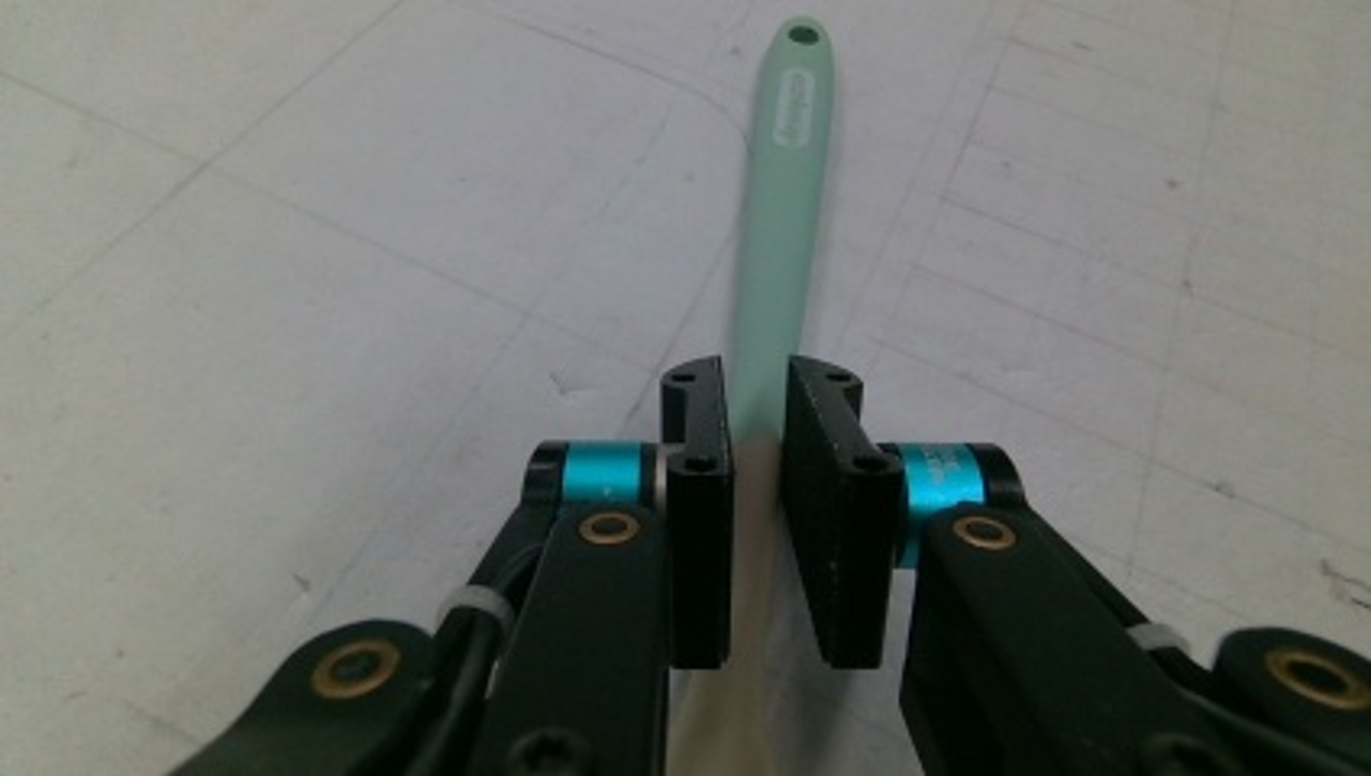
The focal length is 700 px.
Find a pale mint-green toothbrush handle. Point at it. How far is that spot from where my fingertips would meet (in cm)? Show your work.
Where the fingertips would meet: pixel (745, 434), depth ≈ 11.4 cm
Pale mint-green toothbrush handle: pixel (793, 111), depth ≈ 14.5 cm
Forward = object depth − fingertip depth = 14.5 − 11.4 = 3.1 cm
Right of the fingertips ≈ 1.3 cm
Down from the fingertips ≈ -6.5 cm
Straight-line distance = √(forward² + right² + down²) = √(3.1² + 1.3² + (-6.5)²) = 7.3 cm
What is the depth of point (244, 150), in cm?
13.8
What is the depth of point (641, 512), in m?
0.07
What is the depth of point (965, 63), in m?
0.16
